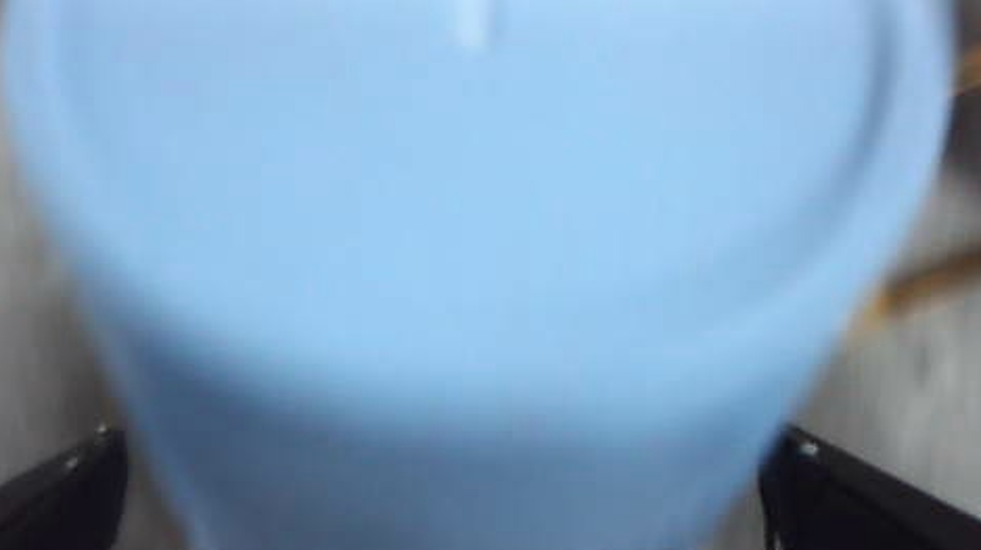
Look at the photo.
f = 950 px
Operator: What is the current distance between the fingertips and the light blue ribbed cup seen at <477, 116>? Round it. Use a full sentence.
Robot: The distance from the fingertips to the light blue ribbed cup seen at <477, 116> is 3 in.
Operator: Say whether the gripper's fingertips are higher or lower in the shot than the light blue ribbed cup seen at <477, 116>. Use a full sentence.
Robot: The gripper's fingertips are lower in the shot.
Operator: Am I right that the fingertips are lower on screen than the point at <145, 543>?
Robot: No.
